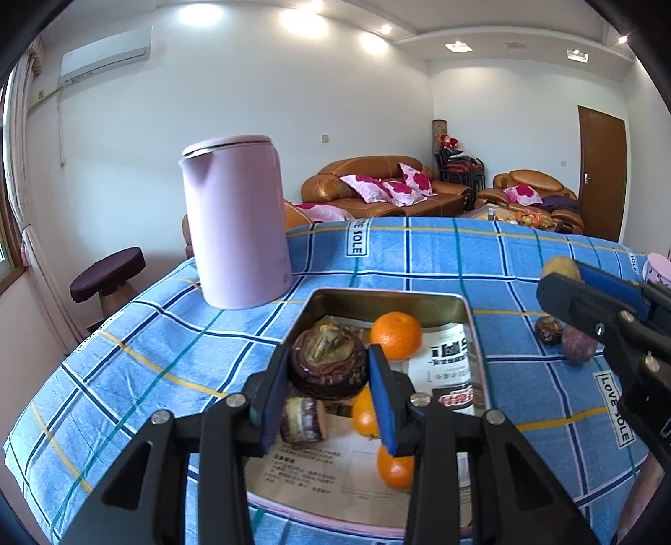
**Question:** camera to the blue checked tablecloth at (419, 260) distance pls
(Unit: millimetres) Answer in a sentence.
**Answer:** The distance from the camera to the blue checked tablecloth at (419, 260) is 355 millimetres.

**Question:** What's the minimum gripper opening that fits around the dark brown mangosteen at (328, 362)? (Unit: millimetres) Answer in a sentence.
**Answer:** The dark brown mangosteen at (328, 362) measures 34 millimetres across.

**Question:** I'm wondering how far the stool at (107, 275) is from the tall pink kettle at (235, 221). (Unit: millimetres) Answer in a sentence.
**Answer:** In the real scene, the tall pink kettle at (235, 221) and the stool at (107, 275) are separated by 1439 millimetres, point to point.

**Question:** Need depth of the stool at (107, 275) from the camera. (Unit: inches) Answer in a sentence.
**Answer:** The camera sees the stool at (107, 275) at a depth of 42.8 inches.

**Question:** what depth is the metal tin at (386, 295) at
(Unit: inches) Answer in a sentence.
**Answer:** Measured from the camera, the metal tin at (386, 295) is 9.5 inches away.

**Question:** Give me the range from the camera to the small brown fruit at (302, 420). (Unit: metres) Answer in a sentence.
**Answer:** Looking through the camera, the small brown fruit at (302, 420) is about 0.145 metres away.

